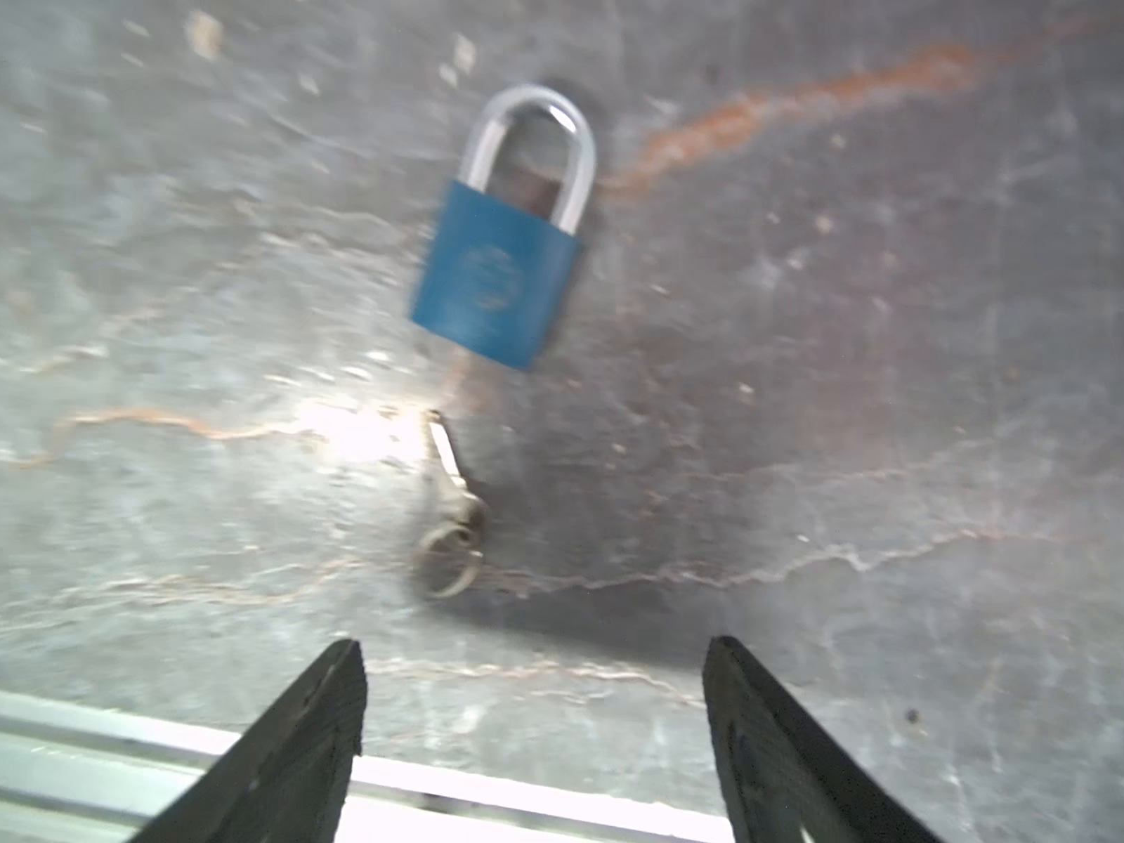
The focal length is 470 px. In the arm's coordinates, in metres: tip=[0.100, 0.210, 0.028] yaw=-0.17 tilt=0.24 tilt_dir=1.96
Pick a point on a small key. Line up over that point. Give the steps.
Small key: at (456, 534)
Going straight down, the gripper lands at: (541, 608)
Error right in the image ≈ -0.020 m
Error up in the image ≈ 0.018 m
Image right, in the arm's axes = (cos(yaw), sin(yaw)) = (cos(-0.17), sin(-0.17)) = (0.986, -0.169)
Image up, in the arm's axes = (-sin(yaw), cos(yaw)) = (0.169, 0.986)
Move = error right × image right + error up × image up = -0.020 × (0.986, -0.169) + 0.018 × (0.169, 0.986) = (-0.017, 0.021) m
Goal = tip + move = (0.100, 0.210) + (-0.017, 0.021) = (0.083, 0.231) m
Length of the move = √((-0.017)² + 0.021²) = 0.027 m
Lined up before moving (within 0.02 m)? 0.027 ≥ 0.02, so no
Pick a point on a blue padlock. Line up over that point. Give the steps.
Blue padlock: at (503, 256)
Going straight down, the gripper lands at: (541, 608)
Error right in the image ≈ -0.006 m
Error up in the image ≈ 0.075 m
Image right, in the arm's axes = (cos(yaw), sin(yaw)) = (cos(-0.17), sin(-0.17)) = (0.986, -0.169)
Image up, in the arm's axes = (-sin(yaw), cos(yaw)) = (0.169, 0.986)
Move = error right × image right + error up × image up = -0.006 × (0.986, -0.169) + 0.075 × (0.169, 0.986) = (0.007, 0.075) m
Goal = tip + move = (0.100, 0.210) + (0.007, 0.075) = (0.107, 0.285) m
Length of the move = √(0.007² + 0.075²) = 0.075 m
Lined up before moving (within 0.02 m)? 0.075 ≥ 0.02, so no
